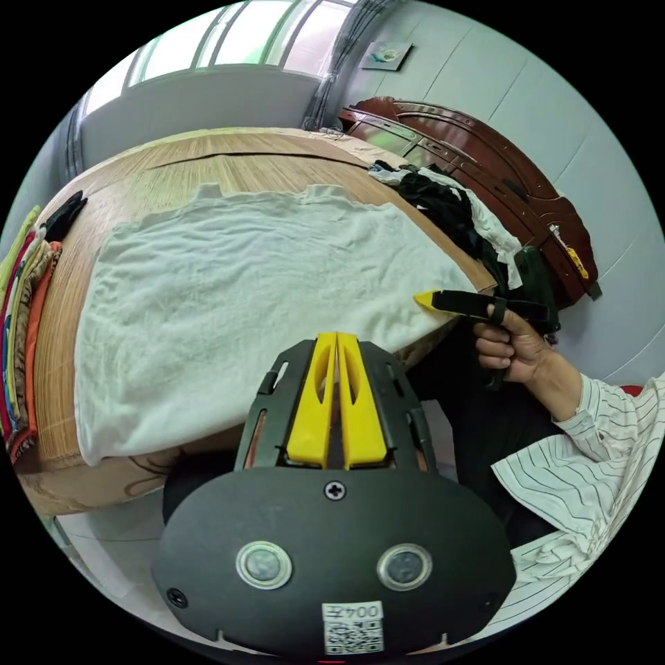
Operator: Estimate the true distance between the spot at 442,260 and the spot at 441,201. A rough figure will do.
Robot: 0.75 m.
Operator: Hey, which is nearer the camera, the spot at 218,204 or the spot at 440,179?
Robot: The spot at 218,204.
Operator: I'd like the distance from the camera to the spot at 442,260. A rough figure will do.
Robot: 0.68 m.
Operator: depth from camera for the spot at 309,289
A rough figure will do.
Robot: 0.43 m.
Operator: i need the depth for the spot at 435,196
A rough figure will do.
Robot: 1.03 m.
